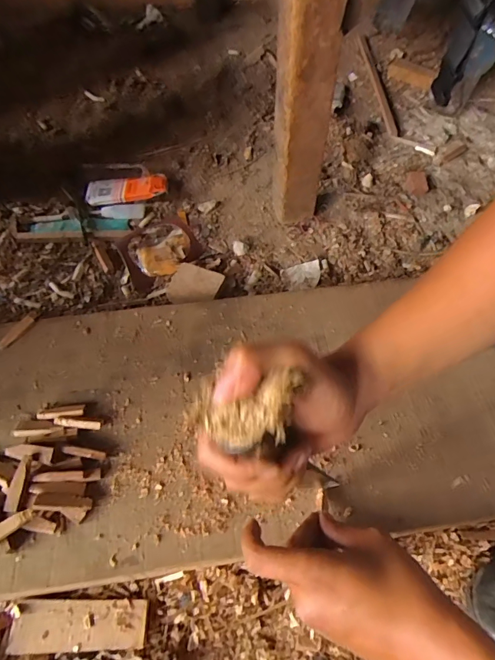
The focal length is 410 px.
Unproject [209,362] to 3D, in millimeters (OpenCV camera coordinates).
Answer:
(-42, 36, 460)

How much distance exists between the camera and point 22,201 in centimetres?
61.1

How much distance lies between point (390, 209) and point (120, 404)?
0.482 meters

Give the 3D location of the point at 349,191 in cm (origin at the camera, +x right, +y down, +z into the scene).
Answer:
(16.1, -21.8, 64.6)

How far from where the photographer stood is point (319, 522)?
1.145ft

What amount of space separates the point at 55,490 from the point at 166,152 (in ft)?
1.754

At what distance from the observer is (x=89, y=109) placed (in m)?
0.721

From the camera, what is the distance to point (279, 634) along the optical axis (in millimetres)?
375

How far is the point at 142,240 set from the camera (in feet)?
1.976

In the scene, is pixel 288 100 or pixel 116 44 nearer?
pixel 288 100

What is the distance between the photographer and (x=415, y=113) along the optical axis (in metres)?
0.758

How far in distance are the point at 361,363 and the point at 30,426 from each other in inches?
12.95

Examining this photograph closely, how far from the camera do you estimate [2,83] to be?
0.822 m

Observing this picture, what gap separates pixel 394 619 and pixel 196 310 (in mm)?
345

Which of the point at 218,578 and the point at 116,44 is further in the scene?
the point at 116,44

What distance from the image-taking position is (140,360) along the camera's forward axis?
1.520 ft

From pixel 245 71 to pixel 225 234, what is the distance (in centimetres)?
43.4

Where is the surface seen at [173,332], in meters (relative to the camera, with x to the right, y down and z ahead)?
(-0.086, 0.003, 0.481)

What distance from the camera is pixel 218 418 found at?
229 mm

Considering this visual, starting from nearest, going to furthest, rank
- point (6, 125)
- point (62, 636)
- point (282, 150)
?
1. point (62, 636)
2. point (282, 150)
3. point (6, 125)

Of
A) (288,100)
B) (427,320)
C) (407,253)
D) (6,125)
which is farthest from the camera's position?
(6,125)

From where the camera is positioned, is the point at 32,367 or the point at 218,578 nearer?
the point at 218,578

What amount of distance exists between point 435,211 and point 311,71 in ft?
1.066
